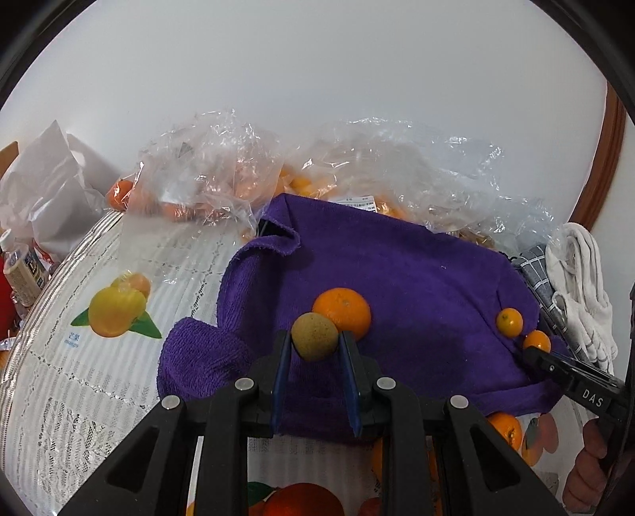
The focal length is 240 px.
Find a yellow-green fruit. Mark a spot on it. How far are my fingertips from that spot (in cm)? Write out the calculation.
Where the fingertips would meet: pixel (314, 338), depth ≈ 13.1 cm
Yellow-green fruit: pixel (314, 334), depth ≈ 11.1 cm
Forward = object depth - fingertip depth = 11.1 - 13.1 = -2.0 cm
Right of the fingertips ≈ 0.0 cm
Down from the fingertips ≈ -0.8 cm
Distance = √(forward² + right² + down²) = √((-2.0)² + 0.0² + (-0.8)²) = 2.2 cm
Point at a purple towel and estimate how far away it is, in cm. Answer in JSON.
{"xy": [435, 293], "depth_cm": 22.9}
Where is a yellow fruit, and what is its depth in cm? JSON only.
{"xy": [131, 280], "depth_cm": 16.3}
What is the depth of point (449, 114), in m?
0.27
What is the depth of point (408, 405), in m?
0.07
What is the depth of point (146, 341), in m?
0.13
